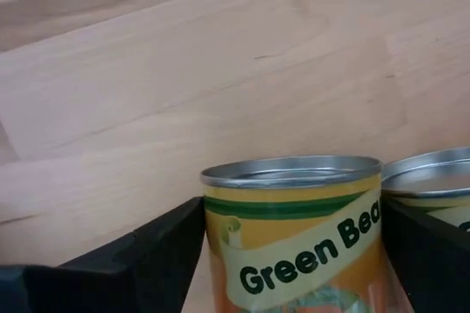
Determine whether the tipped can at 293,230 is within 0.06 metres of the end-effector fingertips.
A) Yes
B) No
A

